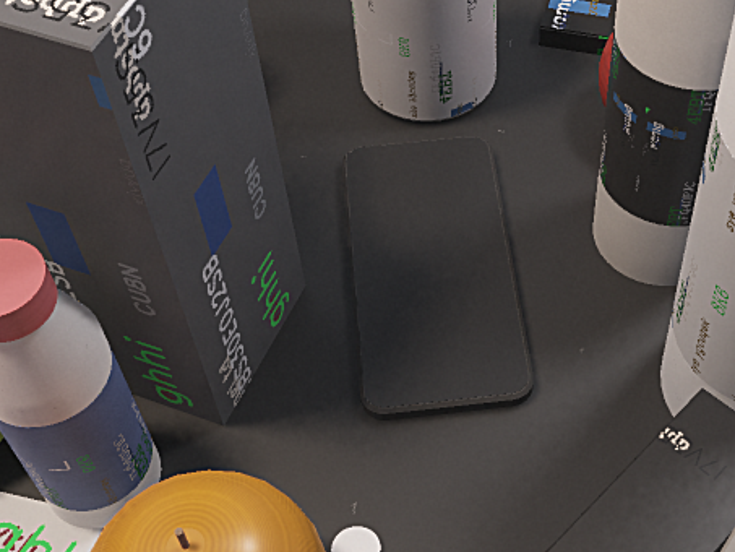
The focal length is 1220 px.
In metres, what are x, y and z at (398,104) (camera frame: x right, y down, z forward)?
(0.015, -0.080, 0.570)

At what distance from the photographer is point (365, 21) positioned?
54.3cm

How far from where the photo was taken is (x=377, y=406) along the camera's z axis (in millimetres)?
477

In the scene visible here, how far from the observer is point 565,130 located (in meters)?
0.569

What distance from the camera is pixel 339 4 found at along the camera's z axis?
63.5 cm

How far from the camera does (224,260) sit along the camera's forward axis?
0.443m

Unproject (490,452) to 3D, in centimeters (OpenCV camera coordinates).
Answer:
(4.8, 6.8, 47.0)

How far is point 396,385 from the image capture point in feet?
1.582

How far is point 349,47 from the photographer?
614mm

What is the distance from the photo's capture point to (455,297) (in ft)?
1.659

